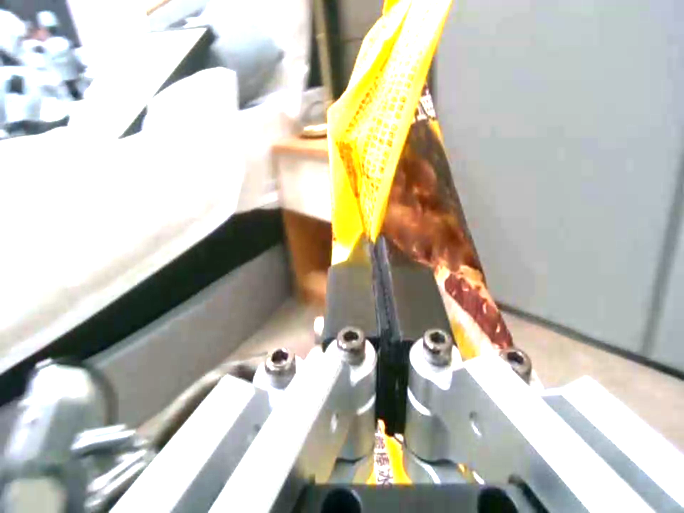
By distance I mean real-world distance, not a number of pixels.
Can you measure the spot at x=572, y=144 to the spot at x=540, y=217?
15.7 cm
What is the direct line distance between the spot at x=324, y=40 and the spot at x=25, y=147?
83.2 cm
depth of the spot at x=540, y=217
87.2 cm
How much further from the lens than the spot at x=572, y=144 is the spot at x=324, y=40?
31.0 cm
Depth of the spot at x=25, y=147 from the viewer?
88.2 cm
